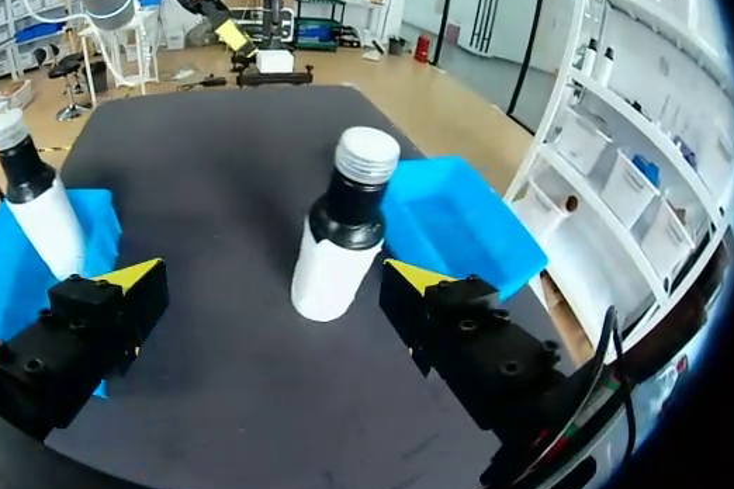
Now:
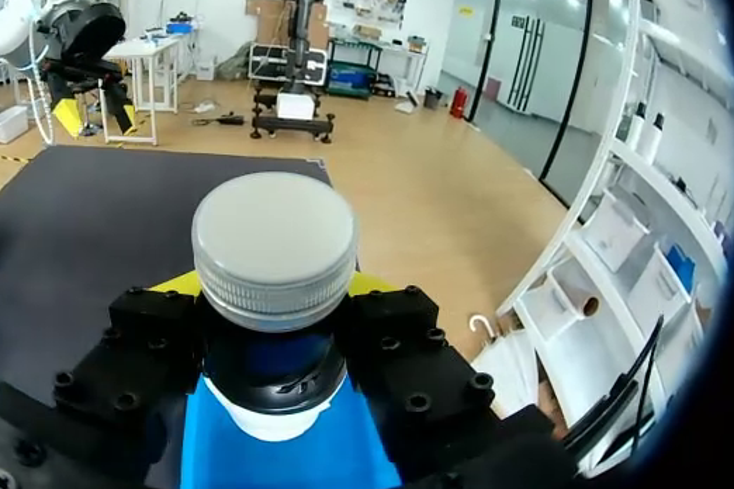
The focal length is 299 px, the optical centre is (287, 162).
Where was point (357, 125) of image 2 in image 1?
[330, 75]
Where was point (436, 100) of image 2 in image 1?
[400, 47]
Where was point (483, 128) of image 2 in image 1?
[447, 70]
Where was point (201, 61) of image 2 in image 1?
[170, 31]
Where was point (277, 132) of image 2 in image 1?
[262, 87]
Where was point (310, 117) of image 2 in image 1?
[290, 70]
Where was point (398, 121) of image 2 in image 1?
[367, 69]
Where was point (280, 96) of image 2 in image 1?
[260, 53]
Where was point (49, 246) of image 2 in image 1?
[170, 169]
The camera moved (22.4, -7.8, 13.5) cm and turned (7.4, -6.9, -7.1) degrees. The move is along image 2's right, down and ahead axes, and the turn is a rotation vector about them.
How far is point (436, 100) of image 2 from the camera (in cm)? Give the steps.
Match in image 1: (400, 47)
Lens distortion: too large to triangulate
Depth by eye ≈ 371.8 cm
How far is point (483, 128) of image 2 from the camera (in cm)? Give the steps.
Match in image 1: (447, 70)
Lens distortion: too large to triangulate
Depth by eye ≈ 336.8 cm
